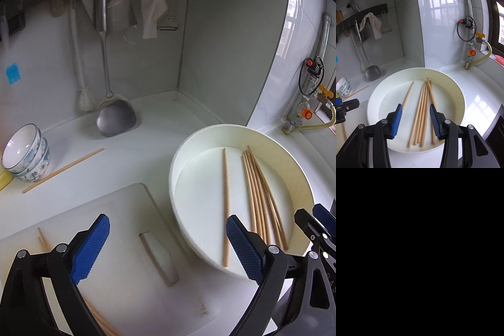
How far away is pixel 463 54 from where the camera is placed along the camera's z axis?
0.405 metres

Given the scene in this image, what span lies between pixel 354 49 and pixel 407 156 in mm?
580

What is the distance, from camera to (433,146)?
14.0 cm

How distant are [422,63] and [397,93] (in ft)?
0.534

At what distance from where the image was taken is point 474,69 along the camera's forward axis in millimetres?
405

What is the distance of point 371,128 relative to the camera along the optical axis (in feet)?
0.205

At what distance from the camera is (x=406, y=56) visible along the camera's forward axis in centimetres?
50.6

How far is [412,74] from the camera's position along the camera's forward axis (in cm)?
33.3

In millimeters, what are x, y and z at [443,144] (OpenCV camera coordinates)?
(48, 118, 116)

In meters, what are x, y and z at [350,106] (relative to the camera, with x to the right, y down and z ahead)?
(-0.125, 0.040, 0.098)

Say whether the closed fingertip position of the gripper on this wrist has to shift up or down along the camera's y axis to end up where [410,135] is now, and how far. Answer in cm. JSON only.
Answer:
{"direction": "down", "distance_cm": 9.4}

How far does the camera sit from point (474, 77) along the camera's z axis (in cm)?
37.9

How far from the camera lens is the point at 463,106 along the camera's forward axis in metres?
0.185

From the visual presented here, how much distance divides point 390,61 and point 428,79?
32.3 centimetres

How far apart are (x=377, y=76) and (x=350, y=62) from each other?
23.1cm

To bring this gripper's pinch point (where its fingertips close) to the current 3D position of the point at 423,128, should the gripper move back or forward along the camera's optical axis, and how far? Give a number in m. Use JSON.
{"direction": "forward", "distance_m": 0.067}

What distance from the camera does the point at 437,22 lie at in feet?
0.746

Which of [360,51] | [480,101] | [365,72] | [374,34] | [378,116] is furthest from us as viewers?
[365,72]

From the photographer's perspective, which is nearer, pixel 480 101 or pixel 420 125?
pixel 420 125

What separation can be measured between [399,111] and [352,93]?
48.3 centimetres

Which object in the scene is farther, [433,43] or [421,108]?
[433,43]

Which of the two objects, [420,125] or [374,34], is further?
[374,34]

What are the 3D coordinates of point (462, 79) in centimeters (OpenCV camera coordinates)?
(21.9, -2.7, 37.1)

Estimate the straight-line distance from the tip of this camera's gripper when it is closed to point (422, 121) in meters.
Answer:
0.103

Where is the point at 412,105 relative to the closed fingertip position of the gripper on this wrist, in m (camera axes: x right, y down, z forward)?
(-0.019, 0.028, 0.133)

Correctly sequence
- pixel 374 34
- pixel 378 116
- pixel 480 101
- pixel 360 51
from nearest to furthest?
pixel 378 116 < pixel 480 101 < pixel 374 34 < pixel 360 51

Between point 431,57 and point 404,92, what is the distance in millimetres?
179
